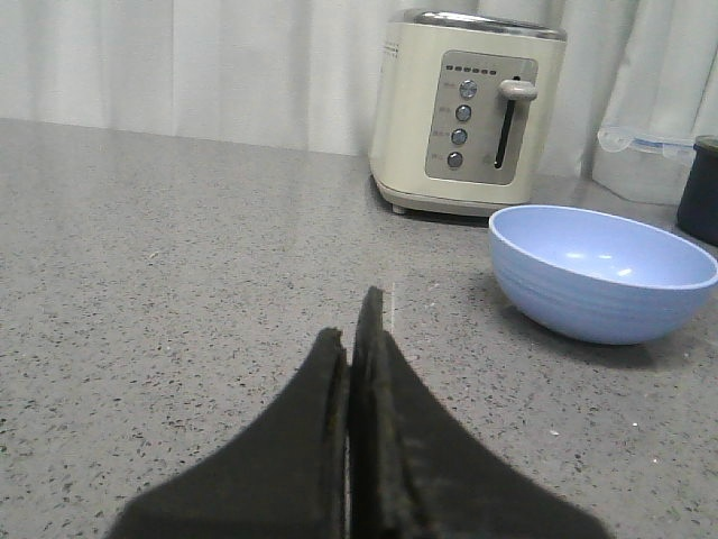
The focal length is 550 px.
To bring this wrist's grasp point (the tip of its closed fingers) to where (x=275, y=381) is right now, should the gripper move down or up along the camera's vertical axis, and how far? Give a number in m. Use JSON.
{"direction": "down", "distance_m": 0.032}

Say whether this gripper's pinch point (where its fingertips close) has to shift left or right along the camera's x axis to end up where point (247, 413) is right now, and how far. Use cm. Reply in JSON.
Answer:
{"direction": "left", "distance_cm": 4.9}

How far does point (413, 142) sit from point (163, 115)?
39.7 cm

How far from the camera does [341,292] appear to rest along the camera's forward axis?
0.36 meters

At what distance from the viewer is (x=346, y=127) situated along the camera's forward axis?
2.453 feet

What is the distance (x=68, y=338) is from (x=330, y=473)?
0.870 ft

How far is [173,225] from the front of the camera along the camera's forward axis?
44.5 cm

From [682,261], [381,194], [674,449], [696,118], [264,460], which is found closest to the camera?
[264,460]

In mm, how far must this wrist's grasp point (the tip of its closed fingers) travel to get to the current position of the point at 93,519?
128

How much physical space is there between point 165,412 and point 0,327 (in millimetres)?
116

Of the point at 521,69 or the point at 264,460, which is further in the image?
the point at 521,69

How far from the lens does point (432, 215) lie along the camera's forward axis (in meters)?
0.54

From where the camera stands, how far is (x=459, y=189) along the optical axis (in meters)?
0.50

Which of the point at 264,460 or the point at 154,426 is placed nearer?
the point at 264,460

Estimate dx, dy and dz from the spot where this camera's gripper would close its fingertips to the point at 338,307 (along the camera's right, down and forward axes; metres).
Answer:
(-0.013, 0.005, 0.230)

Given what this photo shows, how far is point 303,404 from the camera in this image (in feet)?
0.26

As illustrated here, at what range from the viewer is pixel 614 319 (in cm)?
29.7

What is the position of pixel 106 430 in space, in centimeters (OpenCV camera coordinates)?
(-10.3, 7.5, 22.7)

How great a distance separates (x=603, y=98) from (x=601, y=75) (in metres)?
0.03

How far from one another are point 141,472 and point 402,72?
15.06 inches

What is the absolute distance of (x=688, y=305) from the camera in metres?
0.30

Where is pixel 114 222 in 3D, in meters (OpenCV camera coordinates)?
(-0.192, -0.019, 0.437)

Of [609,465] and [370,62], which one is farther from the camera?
[370,62]

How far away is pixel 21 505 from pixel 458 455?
0.610ft

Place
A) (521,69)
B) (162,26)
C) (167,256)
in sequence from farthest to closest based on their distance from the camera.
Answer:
(162,26)
(521,69)
(167,256)

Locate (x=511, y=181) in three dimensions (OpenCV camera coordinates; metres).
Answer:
(0.138, -0.059, 0.504)

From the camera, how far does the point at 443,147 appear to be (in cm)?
49.0
